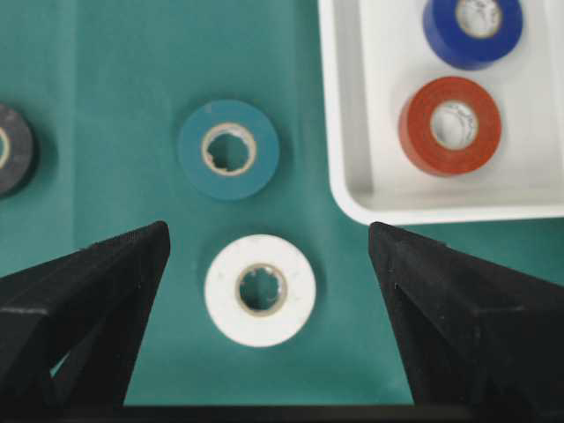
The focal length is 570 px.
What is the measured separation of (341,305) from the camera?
406mm

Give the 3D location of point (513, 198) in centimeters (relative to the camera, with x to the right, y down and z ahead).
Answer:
(17.7, -1.6, 42.9)

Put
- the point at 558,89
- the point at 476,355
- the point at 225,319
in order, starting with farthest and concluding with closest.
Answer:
the point at 558,89
the point at 225,319
the point at 476,355

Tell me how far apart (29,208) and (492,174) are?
334mm

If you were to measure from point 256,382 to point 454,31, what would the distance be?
292 mm

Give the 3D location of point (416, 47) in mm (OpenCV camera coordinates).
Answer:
(106, -133, 438)

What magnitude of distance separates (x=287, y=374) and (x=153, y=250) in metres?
0.27

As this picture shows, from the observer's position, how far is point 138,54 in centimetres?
40.6

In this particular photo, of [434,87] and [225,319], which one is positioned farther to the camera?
[434,87]

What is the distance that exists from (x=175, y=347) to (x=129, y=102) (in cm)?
17.3

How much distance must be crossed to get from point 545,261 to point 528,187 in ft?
0.19

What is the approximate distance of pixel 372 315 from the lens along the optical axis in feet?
1.34

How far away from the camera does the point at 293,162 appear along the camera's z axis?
413 millimetres

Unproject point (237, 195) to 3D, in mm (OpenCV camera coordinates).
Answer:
(-28, -17, 392)

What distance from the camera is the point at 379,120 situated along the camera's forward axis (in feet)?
1.40

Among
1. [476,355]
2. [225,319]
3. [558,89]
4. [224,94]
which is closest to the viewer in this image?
[476,355]

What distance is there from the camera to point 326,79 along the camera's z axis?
1.265 ft

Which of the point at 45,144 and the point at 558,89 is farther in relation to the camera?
the point at 558,89

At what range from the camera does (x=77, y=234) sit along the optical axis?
38.7 cm

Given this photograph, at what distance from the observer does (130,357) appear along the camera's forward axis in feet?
0.45

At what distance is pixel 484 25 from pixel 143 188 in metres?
0.29

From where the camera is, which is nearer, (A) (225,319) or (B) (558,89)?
(A) (225,319)

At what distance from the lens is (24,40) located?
1.299 ft
